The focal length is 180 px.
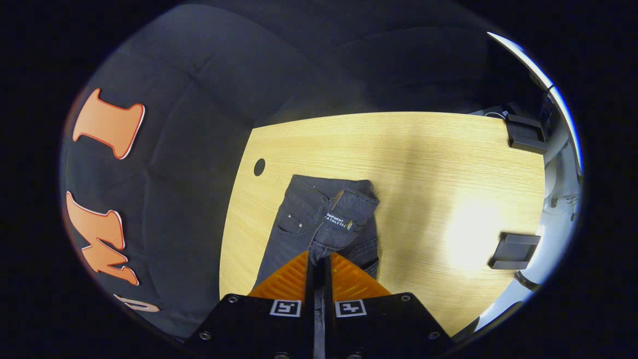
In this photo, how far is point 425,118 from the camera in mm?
231

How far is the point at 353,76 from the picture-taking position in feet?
1.695

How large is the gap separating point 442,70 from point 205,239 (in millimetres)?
1046

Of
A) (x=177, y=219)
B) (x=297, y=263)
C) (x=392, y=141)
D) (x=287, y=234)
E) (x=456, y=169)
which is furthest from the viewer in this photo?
(x=177, y=219)

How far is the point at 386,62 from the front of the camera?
43.3 cm

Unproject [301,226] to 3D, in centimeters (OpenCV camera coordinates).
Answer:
(-3.2, 9.7, 31.3)

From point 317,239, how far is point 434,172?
0.187 m

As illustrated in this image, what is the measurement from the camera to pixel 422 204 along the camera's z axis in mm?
206

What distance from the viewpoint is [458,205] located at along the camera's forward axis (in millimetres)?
172

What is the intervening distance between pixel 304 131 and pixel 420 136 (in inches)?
10.37

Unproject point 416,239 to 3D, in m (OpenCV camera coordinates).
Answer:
(0.130, 0.090, 0.195)

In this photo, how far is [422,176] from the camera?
21.6 cm

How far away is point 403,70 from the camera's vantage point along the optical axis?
0.450 meters

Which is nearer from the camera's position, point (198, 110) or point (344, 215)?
point (344, 215)

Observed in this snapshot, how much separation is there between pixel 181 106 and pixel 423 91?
0.845m

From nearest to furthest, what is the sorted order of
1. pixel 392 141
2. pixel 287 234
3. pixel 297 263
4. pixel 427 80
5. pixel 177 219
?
1. pixel 297 263
2. pixel 392 141
3. pixel 287 234
4. pixel 177 219
5. pixel 427 80

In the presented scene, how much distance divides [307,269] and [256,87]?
64.1cm

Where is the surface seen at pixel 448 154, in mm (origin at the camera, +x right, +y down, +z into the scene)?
(182, -40, 198)

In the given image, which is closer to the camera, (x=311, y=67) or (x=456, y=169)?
(x=456, y=169)

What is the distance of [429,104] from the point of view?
0.586 meters

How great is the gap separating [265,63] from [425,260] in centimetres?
70.1

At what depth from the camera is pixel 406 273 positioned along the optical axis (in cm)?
18.5
